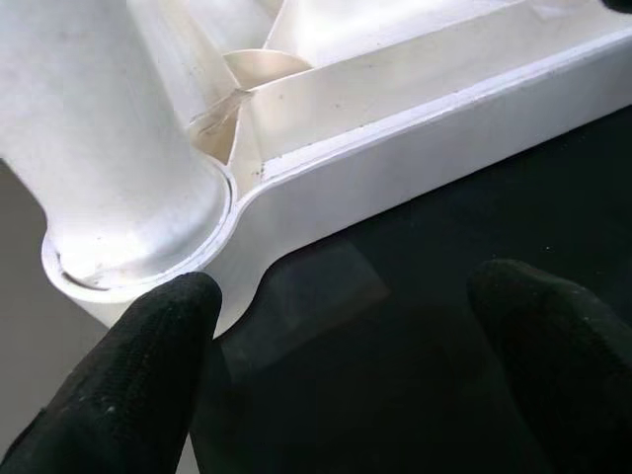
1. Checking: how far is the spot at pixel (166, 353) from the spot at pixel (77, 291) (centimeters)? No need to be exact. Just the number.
5
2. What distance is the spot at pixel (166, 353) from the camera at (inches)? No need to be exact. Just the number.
3
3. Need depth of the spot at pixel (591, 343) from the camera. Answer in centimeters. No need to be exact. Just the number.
6
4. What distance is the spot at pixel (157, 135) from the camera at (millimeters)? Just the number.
88
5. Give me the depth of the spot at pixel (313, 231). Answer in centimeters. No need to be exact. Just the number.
15
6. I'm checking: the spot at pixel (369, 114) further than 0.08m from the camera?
yes
